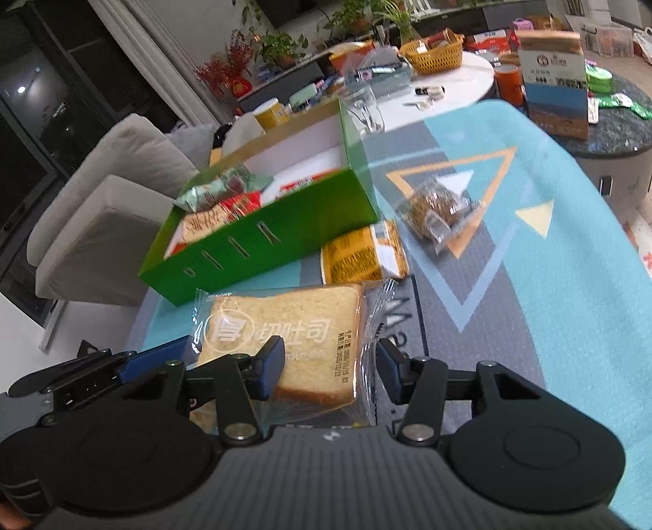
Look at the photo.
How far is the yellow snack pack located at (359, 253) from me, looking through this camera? 9.3 in
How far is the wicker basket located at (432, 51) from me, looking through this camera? 24.0 in
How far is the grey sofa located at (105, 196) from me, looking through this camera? 15.9 in
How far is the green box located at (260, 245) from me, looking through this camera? 10.8 in
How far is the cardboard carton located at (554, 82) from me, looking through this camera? 14.3 in
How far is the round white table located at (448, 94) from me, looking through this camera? 22.3 in
